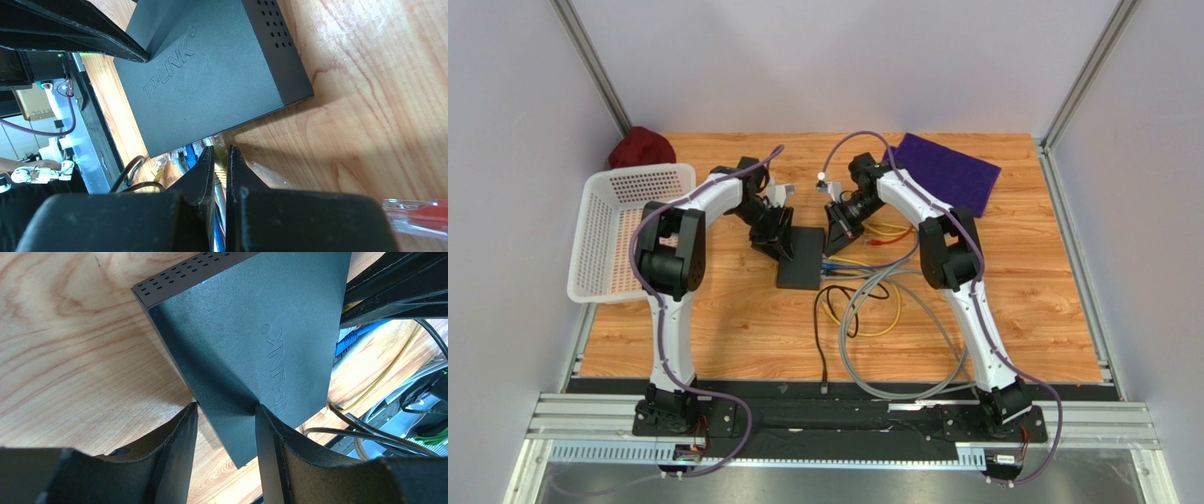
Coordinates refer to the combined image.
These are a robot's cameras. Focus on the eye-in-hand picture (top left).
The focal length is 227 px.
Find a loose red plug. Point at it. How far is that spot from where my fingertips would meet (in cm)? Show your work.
Where the fingertips would meet: pixel (219, 151), depth: about 14.9 cm
Loose red plug: pixel (415, 212), depth: about 8.5 cm
Forward = object depth - fingertip depth = 8.5 - 14.9 = -6.4 cm
Right of the fingertips: about 7.5 cm
Down from the fingertips: about 1.6 cm
Total distance = sqrt(forward^2 + right^2 + down^2) = sqrt((-6.4)^2 + 7.5^2 + 1.6^2) = 10.0 cm
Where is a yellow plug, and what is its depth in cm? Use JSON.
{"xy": [220, 159], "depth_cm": 11.6}
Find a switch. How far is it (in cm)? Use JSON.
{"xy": [210, 73], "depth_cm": 11.4}
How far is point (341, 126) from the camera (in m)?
0.097
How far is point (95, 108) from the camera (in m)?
0.418
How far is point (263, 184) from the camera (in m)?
0.086
